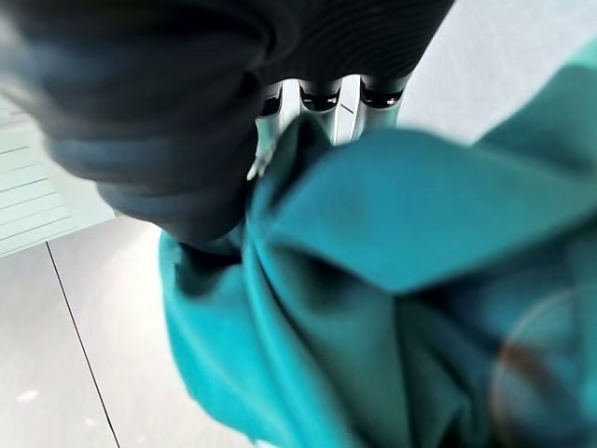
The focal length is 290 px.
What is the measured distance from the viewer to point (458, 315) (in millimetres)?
77

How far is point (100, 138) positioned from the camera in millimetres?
58

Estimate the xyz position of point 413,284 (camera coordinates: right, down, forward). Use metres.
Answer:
(0.033, 0.011, 0.074)

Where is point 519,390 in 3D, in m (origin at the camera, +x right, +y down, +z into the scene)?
(0.057, 0.037, 0.071)

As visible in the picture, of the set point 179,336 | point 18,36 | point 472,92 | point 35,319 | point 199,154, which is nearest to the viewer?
point 18,36

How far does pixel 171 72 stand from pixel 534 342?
9.9 cm

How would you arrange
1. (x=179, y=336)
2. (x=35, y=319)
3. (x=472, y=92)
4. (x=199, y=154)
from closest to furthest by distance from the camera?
(x=199, y=154)
(x=179, y=336)
(x=472, y=92)
(x=35, y=319)

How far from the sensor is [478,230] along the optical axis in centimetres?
7.1

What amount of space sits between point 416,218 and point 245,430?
0.241 ft

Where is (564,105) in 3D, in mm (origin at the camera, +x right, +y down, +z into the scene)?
(96, -46, 98)

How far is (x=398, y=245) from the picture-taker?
0.07m

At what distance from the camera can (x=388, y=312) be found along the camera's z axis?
73mm

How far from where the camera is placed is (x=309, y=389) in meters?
0.07

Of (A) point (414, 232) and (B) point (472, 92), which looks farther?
(B) point (472, 92)

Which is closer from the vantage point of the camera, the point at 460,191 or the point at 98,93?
the point at 98,93

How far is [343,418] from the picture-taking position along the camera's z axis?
0.217ft

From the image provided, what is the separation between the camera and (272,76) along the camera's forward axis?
7.3cm

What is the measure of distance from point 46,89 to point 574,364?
0.397 ft

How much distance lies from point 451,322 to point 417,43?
7.0 cm

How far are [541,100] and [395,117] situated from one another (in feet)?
0.17

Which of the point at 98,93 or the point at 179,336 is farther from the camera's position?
the point at 179,336

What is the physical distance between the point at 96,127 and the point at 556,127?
0.13 m

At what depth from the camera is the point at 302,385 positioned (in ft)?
0.22
